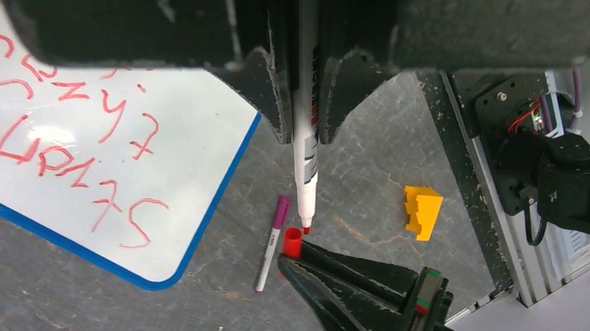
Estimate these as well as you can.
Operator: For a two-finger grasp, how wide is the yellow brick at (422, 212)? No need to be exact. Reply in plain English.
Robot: Just about 4 centimetres.
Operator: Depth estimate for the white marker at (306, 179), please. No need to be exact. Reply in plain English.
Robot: 15 centimetres.
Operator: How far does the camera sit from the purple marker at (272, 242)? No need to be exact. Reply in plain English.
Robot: 45 centimetres.
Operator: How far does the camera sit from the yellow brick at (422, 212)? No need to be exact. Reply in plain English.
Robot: It's about 46 centimetres away.
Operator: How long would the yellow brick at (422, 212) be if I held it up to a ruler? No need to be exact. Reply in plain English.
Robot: My estimate is 7 centimetres.
